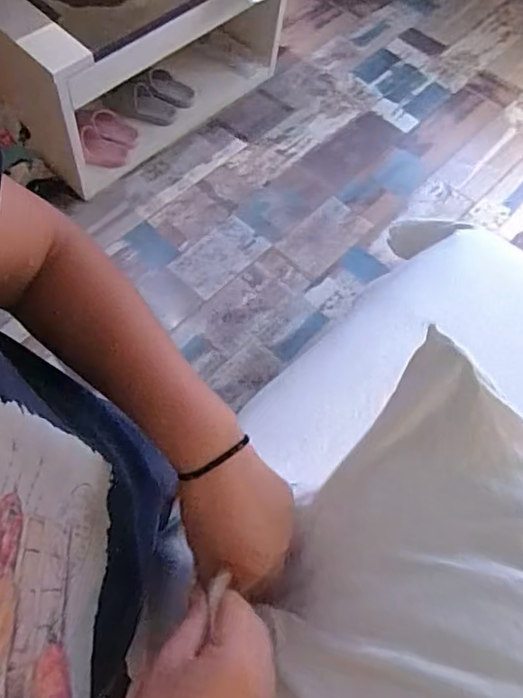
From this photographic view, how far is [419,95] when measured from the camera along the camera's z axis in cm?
179.1

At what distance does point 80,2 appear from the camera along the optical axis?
3.942 ft

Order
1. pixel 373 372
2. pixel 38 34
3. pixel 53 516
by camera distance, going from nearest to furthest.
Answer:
pixel 53 516, pixel 373 372, pixel 38 34

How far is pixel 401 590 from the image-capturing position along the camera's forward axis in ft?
1.32

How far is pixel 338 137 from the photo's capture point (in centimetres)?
168.4

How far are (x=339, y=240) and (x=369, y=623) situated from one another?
127.4 centimetres

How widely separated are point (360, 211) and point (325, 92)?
43.5cm

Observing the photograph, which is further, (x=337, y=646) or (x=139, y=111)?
(x=139, y=111)

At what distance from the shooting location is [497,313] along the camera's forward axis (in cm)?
111.9

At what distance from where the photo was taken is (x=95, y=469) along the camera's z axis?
377 millimetres

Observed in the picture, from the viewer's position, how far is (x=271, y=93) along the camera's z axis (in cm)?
169.5

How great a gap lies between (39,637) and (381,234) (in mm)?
1430

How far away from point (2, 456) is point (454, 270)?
3.366 ft

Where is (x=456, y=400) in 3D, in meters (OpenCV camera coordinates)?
(0.140, 0.035, 0.427)

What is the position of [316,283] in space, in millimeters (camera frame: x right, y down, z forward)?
(143, -182, 1517)

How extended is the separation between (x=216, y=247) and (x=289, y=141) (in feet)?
1.41

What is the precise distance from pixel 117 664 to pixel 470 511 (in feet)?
0.88

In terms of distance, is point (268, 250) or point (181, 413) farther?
point (268, 250)

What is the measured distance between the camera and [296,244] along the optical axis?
155.6 cm

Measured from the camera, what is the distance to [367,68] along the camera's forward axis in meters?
1.79

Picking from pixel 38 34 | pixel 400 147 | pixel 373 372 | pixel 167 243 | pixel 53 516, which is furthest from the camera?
pixel 400 147

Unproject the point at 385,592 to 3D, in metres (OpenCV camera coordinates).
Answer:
(0.083, 0.164, 0.409)
